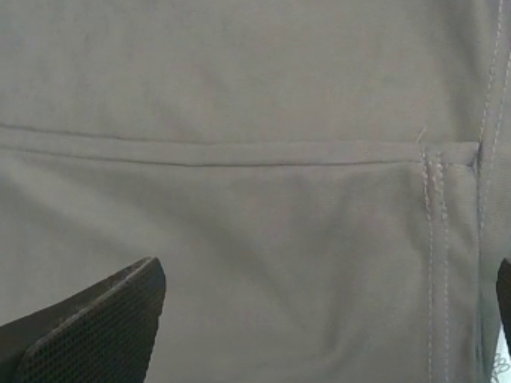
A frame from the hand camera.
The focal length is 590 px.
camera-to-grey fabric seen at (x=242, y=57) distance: 0.24 m.
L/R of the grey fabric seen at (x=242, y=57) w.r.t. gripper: Left.
